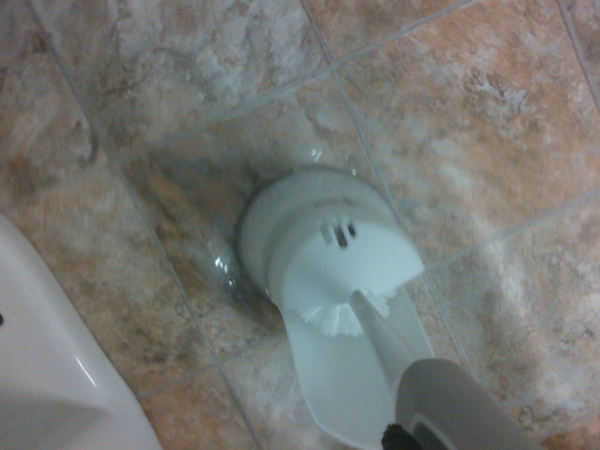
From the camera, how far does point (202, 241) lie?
0.482 m

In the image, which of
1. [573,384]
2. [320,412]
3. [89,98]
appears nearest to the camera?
[320,412]

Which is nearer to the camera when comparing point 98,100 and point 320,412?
point 320,412

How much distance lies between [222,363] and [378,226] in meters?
0.238

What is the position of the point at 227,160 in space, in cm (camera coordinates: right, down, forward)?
(-6.2, -4.8, 47.5)

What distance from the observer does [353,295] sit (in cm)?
30.4

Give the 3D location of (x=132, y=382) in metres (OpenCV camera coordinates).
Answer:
(-0.146, 0.142, 0.495)

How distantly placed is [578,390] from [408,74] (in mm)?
328

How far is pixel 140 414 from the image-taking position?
0.494 metres

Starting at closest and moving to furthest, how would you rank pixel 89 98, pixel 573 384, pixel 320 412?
pixel 320 412
pixel 89 98
pixel 573 384

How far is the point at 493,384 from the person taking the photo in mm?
520

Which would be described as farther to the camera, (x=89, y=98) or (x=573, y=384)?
(x=573, y=384)

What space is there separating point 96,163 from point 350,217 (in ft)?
0.783

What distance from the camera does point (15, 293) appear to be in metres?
0.456

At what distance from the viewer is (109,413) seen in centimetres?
47.1

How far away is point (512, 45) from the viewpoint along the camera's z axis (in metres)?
0.479

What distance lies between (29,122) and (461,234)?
0.370 metres

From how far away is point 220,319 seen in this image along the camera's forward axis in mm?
493

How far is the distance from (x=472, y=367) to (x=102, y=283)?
333 millimetres

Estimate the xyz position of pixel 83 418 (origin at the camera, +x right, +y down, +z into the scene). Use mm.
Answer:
(-176, 162, 464)

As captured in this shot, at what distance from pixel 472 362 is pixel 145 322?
29.2 cm

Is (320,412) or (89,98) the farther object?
(89,98)

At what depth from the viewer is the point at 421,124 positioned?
48.1 cm
